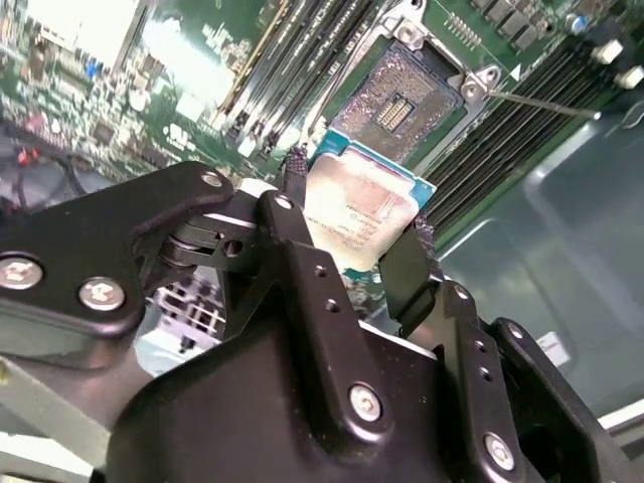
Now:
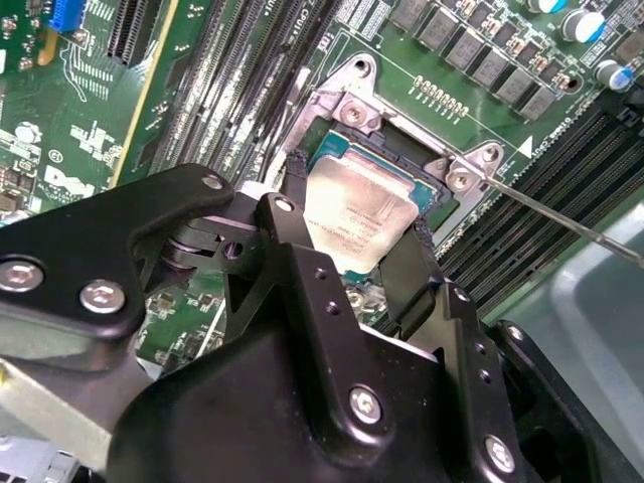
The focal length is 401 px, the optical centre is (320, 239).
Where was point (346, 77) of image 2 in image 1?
[404, 9]
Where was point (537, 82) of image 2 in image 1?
[527, 24]
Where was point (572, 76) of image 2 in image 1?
[549, 23]
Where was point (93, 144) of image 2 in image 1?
[217, 41]
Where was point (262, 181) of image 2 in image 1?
[334, 81]
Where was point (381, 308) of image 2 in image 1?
hidden
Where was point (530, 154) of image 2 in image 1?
[518, 78]
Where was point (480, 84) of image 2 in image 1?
[491, 21]
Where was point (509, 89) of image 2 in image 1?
[509, 26]
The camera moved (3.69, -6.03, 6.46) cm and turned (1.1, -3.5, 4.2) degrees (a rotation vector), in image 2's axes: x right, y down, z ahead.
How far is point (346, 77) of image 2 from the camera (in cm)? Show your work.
Same point in image 1: (404, 9)
Lens distortion: small
Corrected for the turn = (404, 9) rotated by (-1.1, 3.5, -4.2) degrees = (412, 10)
Shift in y = 10 - 77 = -67 px
Pixels from centre = 10 - 239 = -229 px
Depth = (focal length × move down - pixels from centre × move ahead) / shift = (401 × (-6.03) - (-229) × 6.46) / (-67) = (-2418.03 - (-1479.34)) / (-67) = -938.69 / (-67) = 14.0 cm
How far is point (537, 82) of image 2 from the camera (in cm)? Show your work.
Same point in image 1: (527, 24)
Lens distortion: small
Corrected for the turn = (527, 24) rotated by (-1.1, 3.5, -4.2) degrees = (540, 11)
Shift in y = 11 - 82 = -71 px
Pixels from centre = 11 - 239 = -228 px
Depth = (focal length × move down - pixels from centre × move ahead) / shift = (401 × (-6.03) - (-228) × 6.46) / (-71) = (-2418.03 - (-1472.88)) / (-71) = -945.15 / (-71) = 13.3 cm
